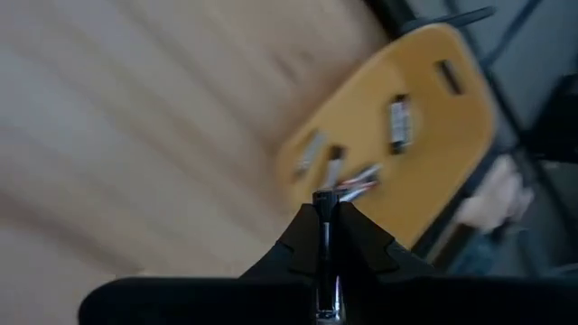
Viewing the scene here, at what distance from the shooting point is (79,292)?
0.578 ft

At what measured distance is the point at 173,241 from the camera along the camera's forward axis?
0.194 metres

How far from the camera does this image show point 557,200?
75.28 inches

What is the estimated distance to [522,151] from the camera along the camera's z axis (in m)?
1.697

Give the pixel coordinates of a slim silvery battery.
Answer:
(326, 265)

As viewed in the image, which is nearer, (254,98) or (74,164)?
(74,164)

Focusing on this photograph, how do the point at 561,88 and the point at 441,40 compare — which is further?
the point at 561,88

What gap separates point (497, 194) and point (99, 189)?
365 mm

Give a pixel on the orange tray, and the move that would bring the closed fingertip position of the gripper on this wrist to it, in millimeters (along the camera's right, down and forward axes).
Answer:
[407,143], offset (87, -36, 138)

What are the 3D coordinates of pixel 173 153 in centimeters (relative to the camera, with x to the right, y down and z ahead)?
(-7.5, -0.7, 18.6)

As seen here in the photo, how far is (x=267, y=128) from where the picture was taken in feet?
0.683

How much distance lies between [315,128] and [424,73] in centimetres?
8.9

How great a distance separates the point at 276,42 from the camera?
202 mm

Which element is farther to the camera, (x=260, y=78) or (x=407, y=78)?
(x=407, y=78)

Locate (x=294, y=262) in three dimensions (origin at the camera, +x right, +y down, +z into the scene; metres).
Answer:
(0.001, 0.021, 0.064)

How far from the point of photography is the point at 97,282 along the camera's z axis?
0.180 metres

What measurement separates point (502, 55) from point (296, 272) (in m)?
1.913

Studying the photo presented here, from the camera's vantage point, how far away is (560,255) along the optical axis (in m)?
2.019

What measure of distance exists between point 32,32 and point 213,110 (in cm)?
9.9
